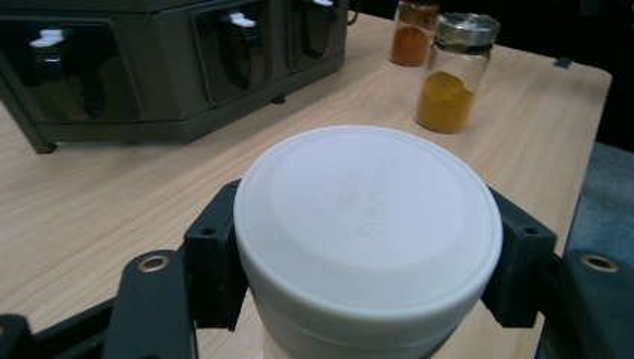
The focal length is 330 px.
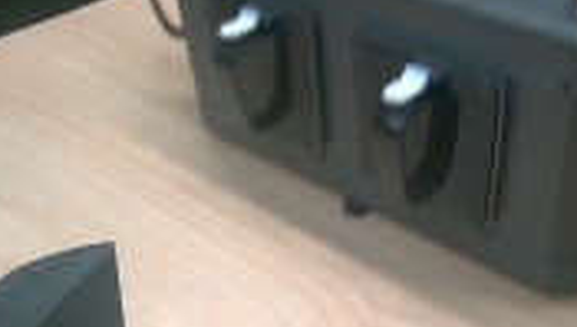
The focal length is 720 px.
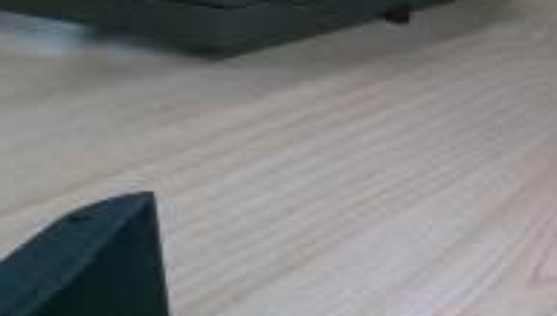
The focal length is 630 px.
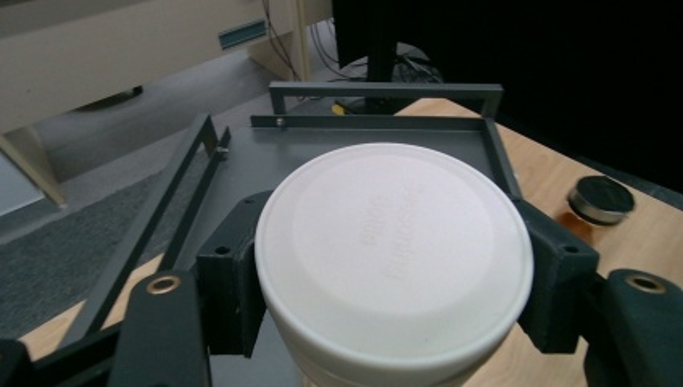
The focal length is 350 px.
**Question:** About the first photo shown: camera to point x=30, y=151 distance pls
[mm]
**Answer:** 314

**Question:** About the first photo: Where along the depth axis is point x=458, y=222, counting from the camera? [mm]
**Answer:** 72

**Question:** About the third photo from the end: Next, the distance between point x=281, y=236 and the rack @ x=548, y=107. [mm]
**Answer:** 178

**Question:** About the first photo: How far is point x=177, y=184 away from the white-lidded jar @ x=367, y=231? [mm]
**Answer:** 251

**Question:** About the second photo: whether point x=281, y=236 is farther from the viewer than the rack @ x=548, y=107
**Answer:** Yes

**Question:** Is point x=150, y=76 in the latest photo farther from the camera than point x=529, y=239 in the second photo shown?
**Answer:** Yes

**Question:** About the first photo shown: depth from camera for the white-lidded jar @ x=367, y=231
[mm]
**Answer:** 69

